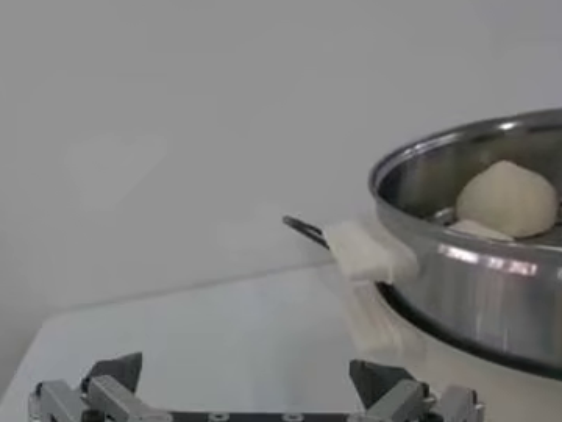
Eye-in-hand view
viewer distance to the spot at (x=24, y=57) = 60.4 cm
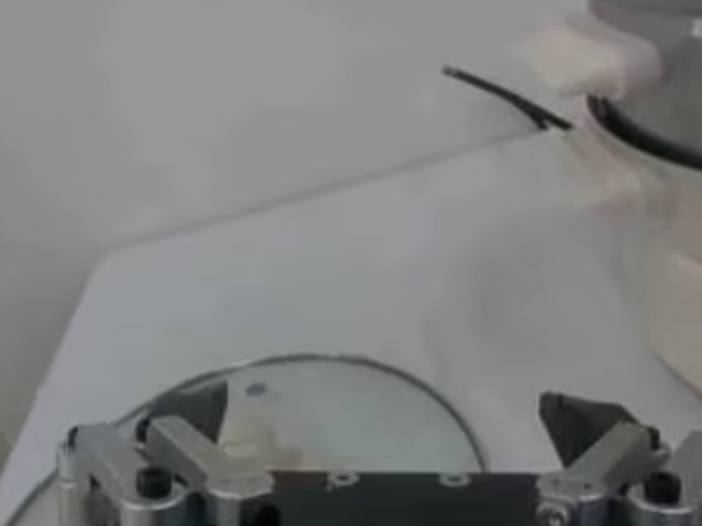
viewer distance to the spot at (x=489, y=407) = 44.9 cm
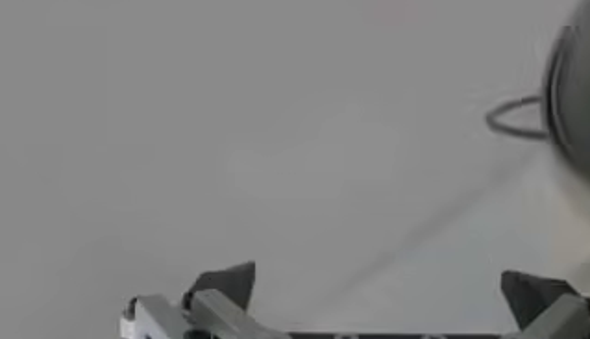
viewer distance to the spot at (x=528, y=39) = 59.6 cm
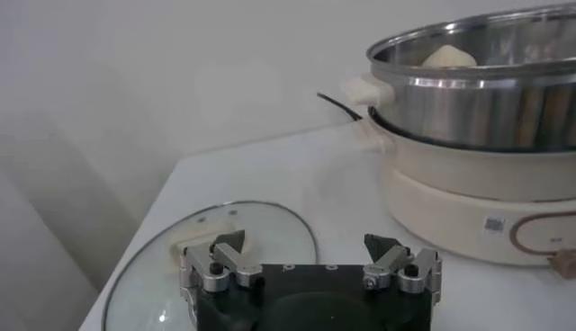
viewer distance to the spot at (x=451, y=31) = 43.2 cm
